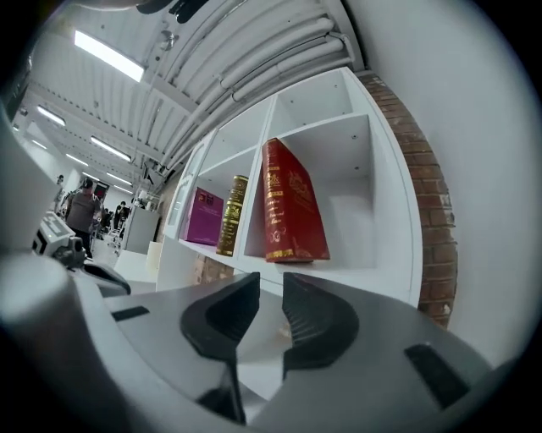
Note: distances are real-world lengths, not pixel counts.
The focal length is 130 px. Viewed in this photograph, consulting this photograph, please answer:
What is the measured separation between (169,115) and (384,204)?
2.606 m

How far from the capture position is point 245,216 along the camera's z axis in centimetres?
27.9

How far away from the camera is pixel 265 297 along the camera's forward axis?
0.298 metres

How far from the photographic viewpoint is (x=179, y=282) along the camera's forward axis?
66.7 centimetres

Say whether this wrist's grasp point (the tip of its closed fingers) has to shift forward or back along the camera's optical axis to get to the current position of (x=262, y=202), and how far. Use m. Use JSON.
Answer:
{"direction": "forward", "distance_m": 0.189}

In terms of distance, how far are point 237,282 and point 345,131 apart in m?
0.340

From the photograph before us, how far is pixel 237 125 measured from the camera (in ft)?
1.946

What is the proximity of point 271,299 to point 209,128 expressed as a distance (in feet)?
5.907

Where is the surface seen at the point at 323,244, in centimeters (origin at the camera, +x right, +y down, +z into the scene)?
(11.1, 7.1, 25.9)

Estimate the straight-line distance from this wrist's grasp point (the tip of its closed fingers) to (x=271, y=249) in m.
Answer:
0.079

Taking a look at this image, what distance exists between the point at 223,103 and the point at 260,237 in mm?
1393

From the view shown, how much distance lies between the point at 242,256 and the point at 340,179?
1.310 feet

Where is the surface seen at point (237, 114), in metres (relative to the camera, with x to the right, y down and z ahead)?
(-0.342, -0.990, 1.089)

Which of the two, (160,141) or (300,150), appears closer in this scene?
(300,150)

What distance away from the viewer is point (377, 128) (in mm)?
168

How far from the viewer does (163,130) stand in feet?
5.405

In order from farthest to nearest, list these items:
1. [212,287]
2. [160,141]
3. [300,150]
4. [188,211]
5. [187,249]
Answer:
[160,141] → [187,249] → [188,211] → [300,150] → [212,287]

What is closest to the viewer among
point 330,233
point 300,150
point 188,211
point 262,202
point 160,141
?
point 262,202

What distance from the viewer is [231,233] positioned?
0.311m

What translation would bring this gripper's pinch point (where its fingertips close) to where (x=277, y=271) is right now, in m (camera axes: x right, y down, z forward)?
(0.017, 0.043, 0.088)

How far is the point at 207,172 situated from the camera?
0.511 meters

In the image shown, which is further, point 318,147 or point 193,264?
point 193,264

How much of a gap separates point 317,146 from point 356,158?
0.122 metres

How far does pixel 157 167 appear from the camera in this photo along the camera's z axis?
2430 millimetres

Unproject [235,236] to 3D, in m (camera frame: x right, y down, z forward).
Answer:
(-0.090, 0.062, 0.313)

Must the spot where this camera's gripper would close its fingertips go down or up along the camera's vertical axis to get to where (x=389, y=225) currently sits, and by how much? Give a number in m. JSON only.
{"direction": "up", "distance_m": 0.029}

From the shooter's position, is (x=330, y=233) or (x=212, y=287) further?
(x=330, y=233)
